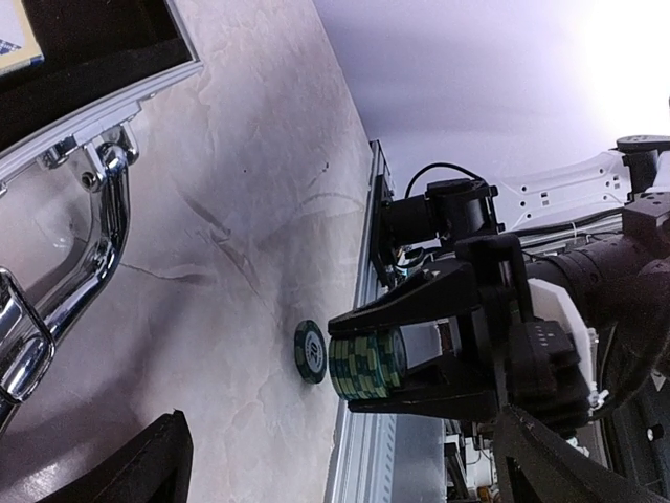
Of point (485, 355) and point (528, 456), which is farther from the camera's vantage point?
point (485, 355)

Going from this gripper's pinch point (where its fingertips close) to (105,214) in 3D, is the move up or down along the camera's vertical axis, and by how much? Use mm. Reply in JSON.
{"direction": "up", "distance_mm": 61}

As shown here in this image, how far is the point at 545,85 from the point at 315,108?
0.450 meters

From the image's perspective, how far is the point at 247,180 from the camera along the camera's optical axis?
0.643ft

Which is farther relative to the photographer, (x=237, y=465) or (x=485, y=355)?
(x=485, y=355)

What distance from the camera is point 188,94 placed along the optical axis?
0.511 feet

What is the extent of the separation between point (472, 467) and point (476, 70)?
36.70 inches

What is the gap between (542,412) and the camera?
91 mm

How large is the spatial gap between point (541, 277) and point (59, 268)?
0.705 ft

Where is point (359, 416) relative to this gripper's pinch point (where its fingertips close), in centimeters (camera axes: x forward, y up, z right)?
(18.1, -8.0, 1.7)

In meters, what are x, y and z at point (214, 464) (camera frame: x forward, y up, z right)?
(0.121, -0.082, -0.047)

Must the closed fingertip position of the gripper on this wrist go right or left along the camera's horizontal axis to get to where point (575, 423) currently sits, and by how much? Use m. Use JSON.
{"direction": "right", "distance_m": 0.073}

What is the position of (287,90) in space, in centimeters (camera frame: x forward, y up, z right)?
(27.8, 13.0, -3.9)

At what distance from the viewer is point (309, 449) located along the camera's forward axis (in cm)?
19.3

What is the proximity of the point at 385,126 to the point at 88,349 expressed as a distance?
60.8 cm

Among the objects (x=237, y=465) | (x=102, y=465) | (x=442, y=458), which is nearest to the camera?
(x=102, y=465)

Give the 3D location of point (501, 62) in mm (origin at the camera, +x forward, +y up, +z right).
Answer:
(515, 313, 274)

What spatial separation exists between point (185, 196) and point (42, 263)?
7.4 centimetres

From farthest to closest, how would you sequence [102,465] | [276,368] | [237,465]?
1. [276,368]
2. [237,465]
3. [102,465]

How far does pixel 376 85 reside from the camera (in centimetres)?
57.2

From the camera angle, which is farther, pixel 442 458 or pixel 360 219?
pixel 442 458

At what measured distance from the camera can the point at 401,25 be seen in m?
0.502

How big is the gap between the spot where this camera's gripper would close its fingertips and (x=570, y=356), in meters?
0.075

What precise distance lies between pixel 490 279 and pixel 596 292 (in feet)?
0.228

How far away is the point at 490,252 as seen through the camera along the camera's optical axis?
17.7 cm

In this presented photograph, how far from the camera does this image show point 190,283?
0.448 ft

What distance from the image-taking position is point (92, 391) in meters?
0.085
